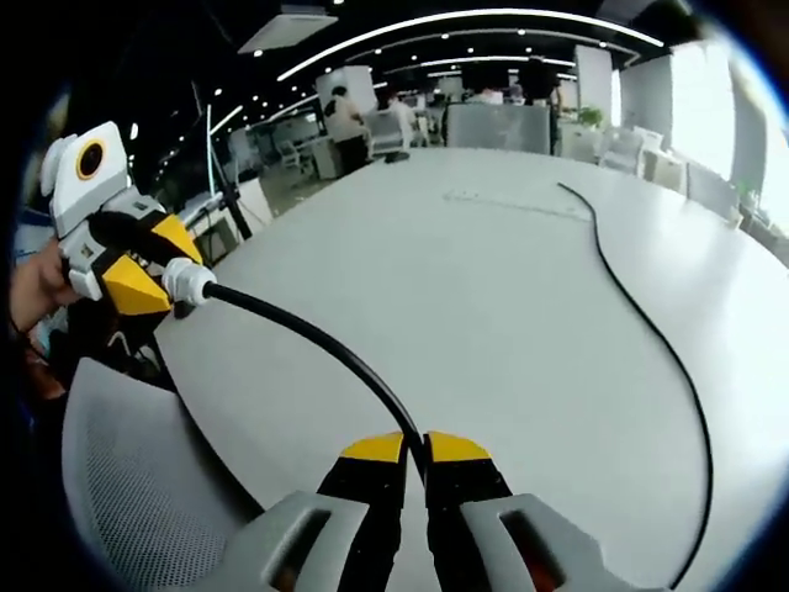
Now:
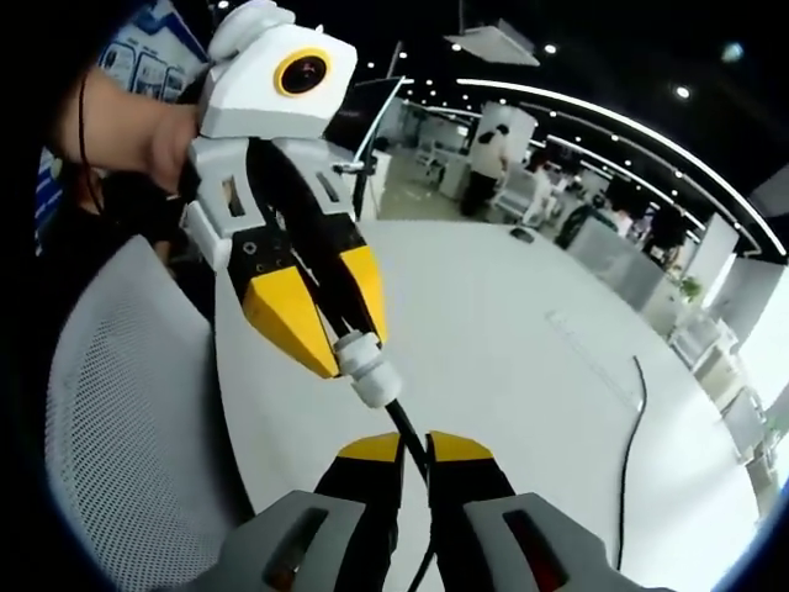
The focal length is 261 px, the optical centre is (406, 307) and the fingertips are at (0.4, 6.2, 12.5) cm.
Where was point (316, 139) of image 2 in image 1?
[124, 188]
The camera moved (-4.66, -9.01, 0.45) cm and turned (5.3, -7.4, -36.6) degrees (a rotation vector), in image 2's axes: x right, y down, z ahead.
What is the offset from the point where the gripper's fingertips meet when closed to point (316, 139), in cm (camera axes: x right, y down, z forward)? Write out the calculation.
In image 1: (124, 188)
Lens distortion: too large to triangulate
Depth by eye ≈ 13.6 cm
Right of the camera ≈ -5.8 cm
Down from the camera ≈ -10.8 cm
From the fingertips = (right, down, depth) - fingertips = (-5.8, -10.8, 13.6) - (0.4, 6.2, 12.5) = (-6.2, -17.0, 1.1) cm
If I closed now, would that point be between the fingertips? no
